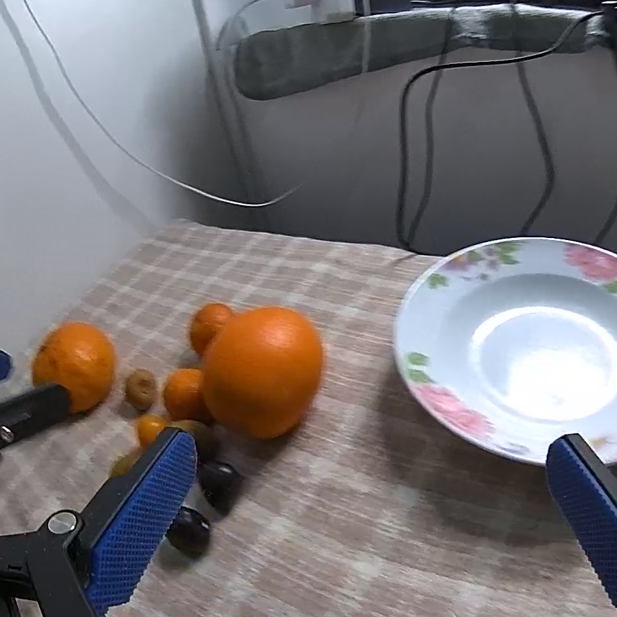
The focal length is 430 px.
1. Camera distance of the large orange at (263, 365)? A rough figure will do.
About 20 cm.
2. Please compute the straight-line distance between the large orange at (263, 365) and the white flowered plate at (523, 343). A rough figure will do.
About 15 cm, straight-line.
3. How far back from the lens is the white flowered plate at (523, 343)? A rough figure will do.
Approximately 25 cm.
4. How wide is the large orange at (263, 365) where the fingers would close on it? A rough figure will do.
It measures about 6 cm.
